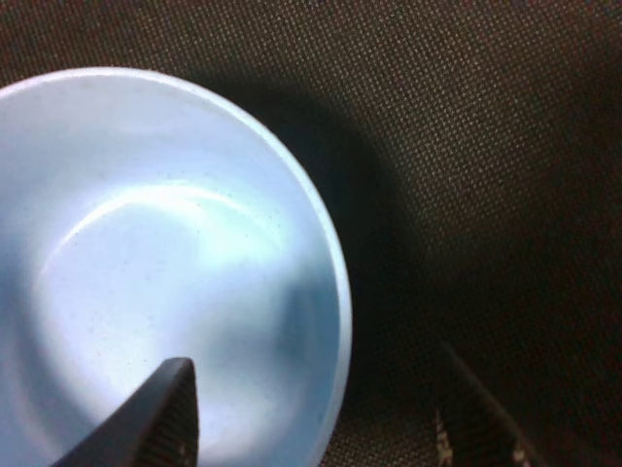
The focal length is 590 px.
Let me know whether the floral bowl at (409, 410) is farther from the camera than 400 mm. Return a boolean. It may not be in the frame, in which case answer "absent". absent
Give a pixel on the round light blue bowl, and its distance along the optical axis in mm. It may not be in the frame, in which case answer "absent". (165, 254), 170 mm
